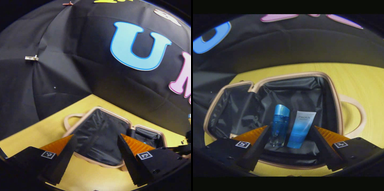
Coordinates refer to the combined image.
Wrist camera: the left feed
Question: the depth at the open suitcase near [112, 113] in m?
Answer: 0.452 meters.

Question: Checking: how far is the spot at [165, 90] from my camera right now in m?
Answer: 0.363 meters.

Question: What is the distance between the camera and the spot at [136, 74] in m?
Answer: 0.406 meters.

